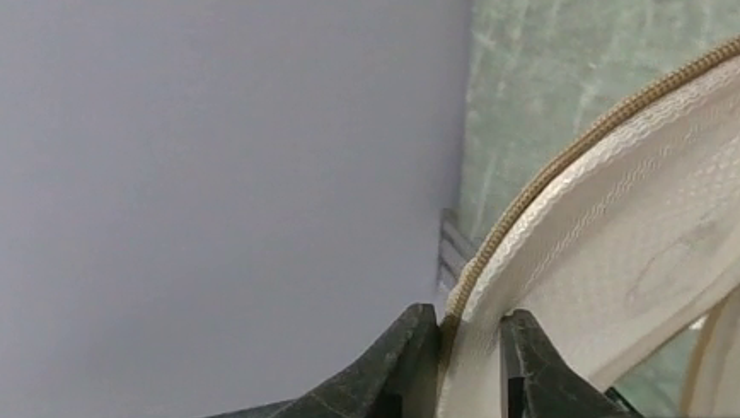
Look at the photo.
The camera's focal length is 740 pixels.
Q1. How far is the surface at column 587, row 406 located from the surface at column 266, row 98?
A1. It's about 54.7 centimetres.

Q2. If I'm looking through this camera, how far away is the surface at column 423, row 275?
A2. I'd say 71.3 centimetres.

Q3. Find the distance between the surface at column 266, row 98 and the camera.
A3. That's 61.2 centimetres.

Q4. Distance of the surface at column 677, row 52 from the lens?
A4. 37.2 centimetres.

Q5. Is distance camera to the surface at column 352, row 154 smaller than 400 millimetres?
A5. No

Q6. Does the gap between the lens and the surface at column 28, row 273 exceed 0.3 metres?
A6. Yes

